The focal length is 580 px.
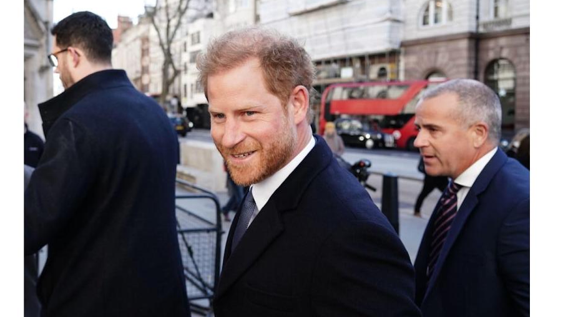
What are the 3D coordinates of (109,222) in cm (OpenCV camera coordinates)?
(-63, 23, 211)

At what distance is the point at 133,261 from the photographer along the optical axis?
7.05 ft

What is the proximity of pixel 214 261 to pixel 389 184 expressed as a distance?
8.70ft

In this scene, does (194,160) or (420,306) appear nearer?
(420,306)

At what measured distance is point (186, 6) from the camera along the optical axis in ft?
58.1

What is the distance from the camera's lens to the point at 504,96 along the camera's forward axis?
26.9 metres

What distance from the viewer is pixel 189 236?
4614 millimetres

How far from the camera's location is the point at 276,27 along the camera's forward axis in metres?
1.57

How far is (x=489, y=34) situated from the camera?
2901cm

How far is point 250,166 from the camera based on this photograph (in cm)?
141

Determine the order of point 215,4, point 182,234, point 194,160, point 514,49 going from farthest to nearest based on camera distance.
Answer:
point 215,4 → point 514,49 → point 194,160 → point 182,234

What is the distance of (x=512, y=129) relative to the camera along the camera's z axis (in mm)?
22768

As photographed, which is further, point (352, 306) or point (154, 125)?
point (154, 125)

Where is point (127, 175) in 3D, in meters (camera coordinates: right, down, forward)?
(-0.57, 0.06, 2.13)

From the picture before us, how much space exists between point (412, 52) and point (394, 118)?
23.3 ft

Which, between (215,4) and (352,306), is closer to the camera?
(352,306)

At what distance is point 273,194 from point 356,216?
0.78 ft

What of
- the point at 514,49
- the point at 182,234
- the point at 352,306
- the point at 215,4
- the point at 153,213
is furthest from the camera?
the point at 215,4

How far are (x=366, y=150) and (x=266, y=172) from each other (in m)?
23.3

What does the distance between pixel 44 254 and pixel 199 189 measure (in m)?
1.99

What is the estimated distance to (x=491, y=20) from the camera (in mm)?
28648

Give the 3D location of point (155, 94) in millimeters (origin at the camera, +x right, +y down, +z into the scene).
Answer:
(-13378, -6839, 61375)

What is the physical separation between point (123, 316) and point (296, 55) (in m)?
1.27
